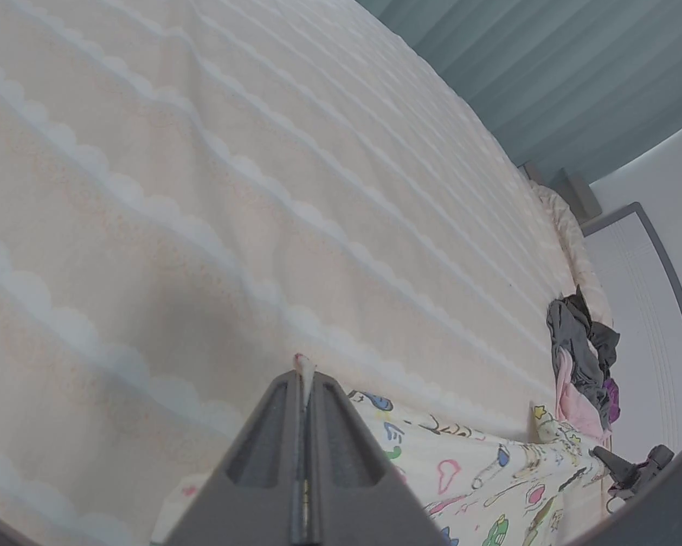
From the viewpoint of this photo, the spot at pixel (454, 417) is 9.9in away.
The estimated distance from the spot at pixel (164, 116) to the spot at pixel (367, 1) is 49.6in.
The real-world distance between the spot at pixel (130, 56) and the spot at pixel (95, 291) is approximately 7.8in.
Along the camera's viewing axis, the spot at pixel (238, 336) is 6.0in out.
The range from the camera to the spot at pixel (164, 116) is 6.2in.
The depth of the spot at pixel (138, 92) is 5.8in.
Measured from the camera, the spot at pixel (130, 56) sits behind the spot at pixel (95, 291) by 1.6in.
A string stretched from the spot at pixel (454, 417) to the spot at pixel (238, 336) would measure 8.6in.
